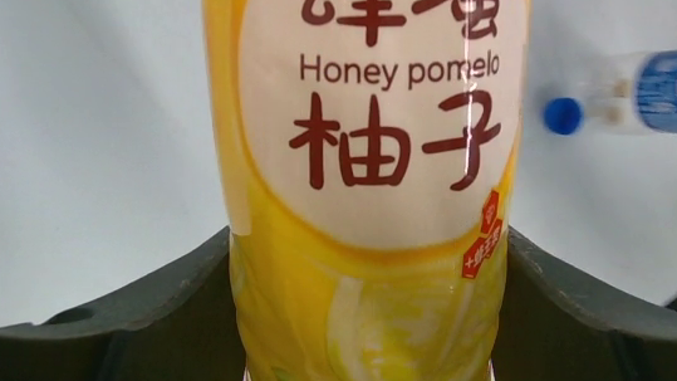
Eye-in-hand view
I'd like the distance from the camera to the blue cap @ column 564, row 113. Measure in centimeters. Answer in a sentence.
The blue cap @ column 564, row 113 is at a depth of 39.8 cm.

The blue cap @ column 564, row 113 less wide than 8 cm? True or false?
True

